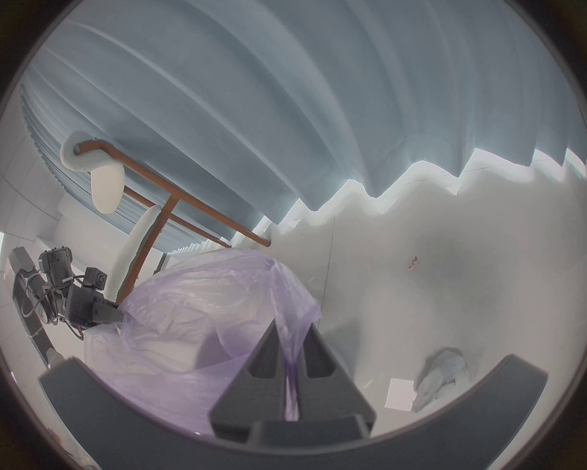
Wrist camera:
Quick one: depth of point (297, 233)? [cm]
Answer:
Approximately 57.5 cm.
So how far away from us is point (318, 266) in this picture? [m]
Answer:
Roughly 0.447 m from the viewpoint.
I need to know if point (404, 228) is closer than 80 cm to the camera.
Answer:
Yep.
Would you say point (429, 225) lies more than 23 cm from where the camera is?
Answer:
Yep.
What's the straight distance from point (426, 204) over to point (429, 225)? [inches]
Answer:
Estimated: 2.4 in.
